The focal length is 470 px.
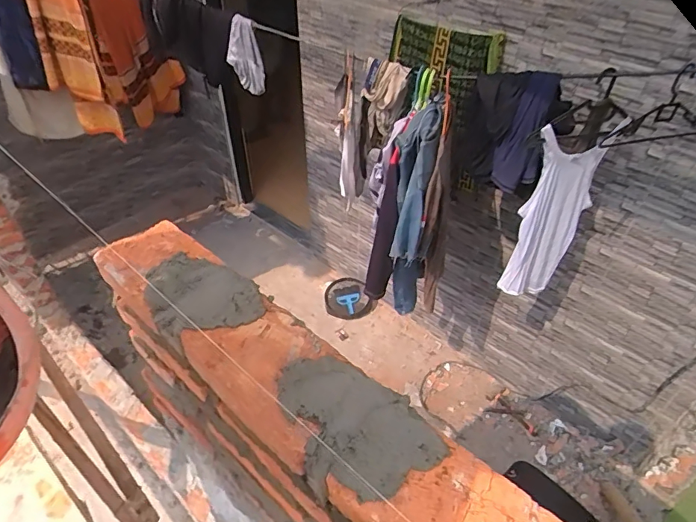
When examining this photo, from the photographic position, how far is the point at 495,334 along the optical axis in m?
2.25

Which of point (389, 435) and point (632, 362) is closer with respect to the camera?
point (389, 435)

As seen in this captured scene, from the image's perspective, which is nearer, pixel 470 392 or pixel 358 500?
pixel 358 500

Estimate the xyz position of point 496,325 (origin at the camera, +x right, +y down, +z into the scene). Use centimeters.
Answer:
(69.8, 30.4, 222.2)

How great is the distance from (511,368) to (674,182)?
3.808 ft

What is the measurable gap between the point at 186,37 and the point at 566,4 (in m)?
1.25

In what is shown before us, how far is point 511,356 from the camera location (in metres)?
2.25

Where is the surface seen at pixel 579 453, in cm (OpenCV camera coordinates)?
(103.2, 85.6, 210.0)

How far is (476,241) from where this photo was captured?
2062 mm

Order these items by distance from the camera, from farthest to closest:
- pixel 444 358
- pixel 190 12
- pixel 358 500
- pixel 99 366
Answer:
1. pixel 444 358
2. pixel 99 366
3. pixel 190 12
4. pixel 358 500

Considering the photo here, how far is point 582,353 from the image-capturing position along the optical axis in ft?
6.37

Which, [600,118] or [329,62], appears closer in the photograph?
[600,118]

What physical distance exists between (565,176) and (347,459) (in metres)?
1.19

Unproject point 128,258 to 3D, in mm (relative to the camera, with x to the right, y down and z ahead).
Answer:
(-272, -3, 583)

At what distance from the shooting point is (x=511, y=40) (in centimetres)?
154.1

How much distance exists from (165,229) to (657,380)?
185.8cm

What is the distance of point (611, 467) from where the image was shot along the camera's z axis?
2.01 m

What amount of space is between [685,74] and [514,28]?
0.56 m

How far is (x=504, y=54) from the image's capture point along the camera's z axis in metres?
1.58

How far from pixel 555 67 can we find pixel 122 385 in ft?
6.96

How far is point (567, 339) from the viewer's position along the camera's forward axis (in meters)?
1.96

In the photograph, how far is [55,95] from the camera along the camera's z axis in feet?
7.01

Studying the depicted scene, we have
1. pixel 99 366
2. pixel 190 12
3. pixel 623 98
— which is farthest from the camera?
pixel 99 366
